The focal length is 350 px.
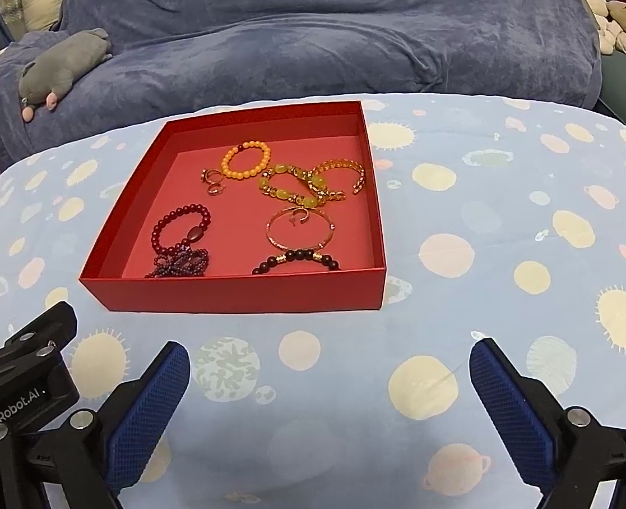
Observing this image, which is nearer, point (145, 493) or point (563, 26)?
point (145, 493)

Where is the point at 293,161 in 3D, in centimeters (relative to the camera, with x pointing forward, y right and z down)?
(38.0, -2.2, -10.4)

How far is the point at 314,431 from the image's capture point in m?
0.202

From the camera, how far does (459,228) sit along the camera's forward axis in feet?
0.974

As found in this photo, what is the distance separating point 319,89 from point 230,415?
834mm

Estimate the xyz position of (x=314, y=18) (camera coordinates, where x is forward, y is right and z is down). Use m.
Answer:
(0.928, -0.003, -0.751)

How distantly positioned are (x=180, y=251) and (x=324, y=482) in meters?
0.230

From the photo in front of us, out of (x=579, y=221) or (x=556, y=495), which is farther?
(x=579, y=221)

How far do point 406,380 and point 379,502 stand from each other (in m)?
0.085

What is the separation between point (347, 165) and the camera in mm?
362

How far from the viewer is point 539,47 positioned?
0.766m

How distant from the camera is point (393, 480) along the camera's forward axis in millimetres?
175

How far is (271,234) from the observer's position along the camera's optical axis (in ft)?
1.029

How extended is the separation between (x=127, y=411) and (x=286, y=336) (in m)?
0.182

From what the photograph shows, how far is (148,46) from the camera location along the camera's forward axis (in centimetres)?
107.3

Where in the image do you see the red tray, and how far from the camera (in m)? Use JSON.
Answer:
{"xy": [238, 289], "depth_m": 0.234}

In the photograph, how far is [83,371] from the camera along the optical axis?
23.8 cm

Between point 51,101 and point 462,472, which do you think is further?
point 51,101
